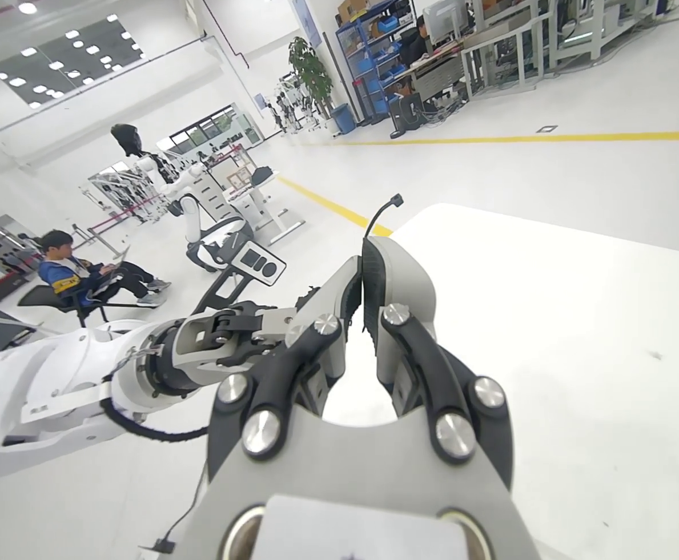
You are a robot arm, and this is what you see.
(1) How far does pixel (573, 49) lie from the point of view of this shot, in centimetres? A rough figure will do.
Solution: The camera is 246 centimetres from pixel (573, 49).
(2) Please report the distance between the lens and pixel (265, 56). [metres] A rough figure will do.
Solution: That's 5.30 metres.
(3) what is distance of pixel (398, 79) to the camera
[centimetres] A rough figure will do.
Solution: Maybe 333 centimetres.
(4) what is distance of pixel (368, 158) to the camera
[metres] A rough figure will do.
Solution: Approximately 3.39 metres.
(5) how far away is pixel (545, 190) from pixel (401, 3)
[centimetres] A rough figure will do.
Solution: Close to 423 centimetres.
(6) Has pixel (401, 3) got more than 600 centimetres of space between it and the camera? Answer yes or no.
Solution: No.
